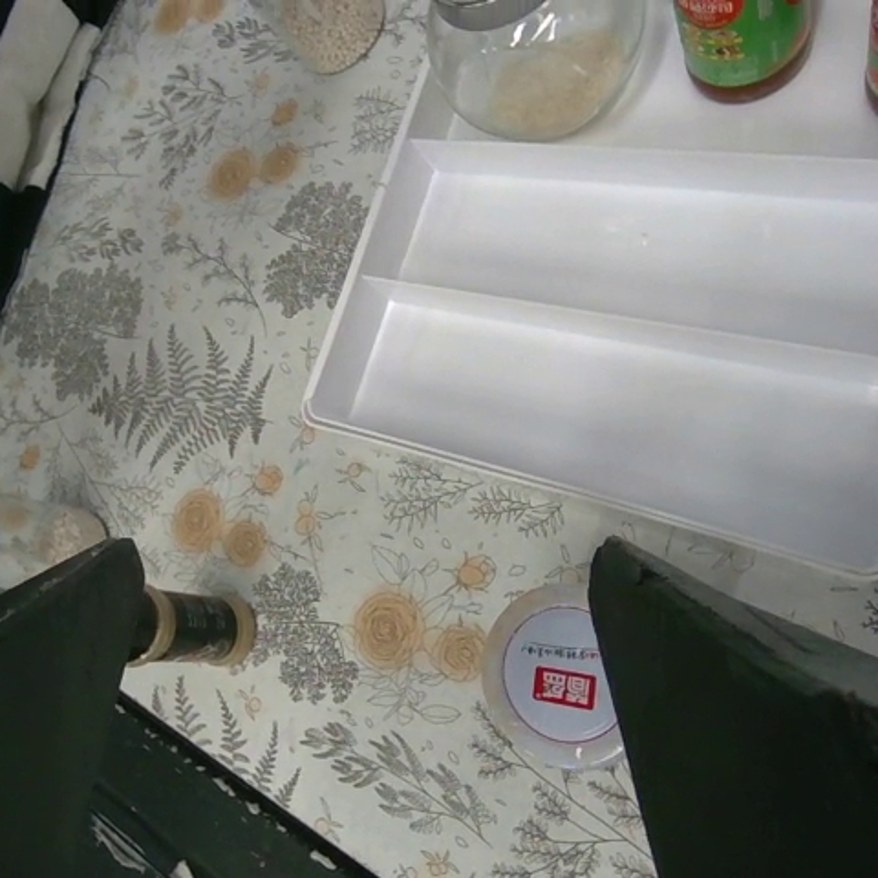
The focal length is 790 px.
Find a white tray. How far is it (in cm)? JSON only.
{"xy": [652, 315], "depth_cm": 37.4}
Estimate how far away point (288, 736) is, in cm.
41.9
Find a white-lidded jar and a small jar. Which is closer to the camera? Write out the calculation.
White-lidded jar: at (544, 675), depth ≈ 26.7 cm
Small jar: at (533, 59), depth ≈ 35.8 cm
Compare the depths: 26.7 < 35.8
Closer: white-lidded jar
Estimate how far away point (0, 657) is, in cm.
9.3
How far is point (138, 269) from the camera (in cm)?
56.6
